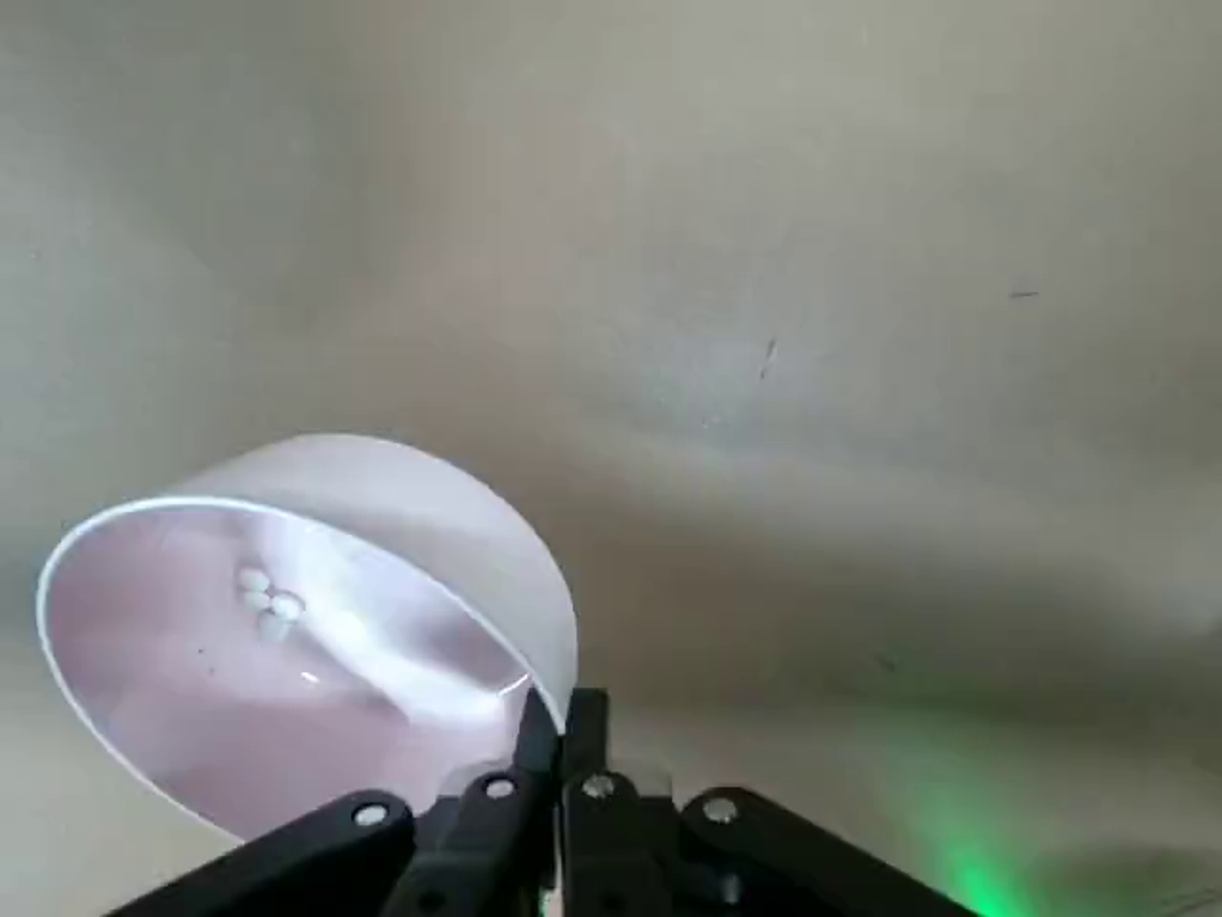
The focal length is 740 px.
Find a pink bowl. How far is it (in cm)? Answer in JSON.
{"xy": [252, 715], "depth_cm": 17.7}
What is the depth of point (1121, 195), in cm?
27.6
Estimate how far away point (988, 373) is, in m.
0.31
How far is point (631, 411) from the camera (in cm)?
30.0
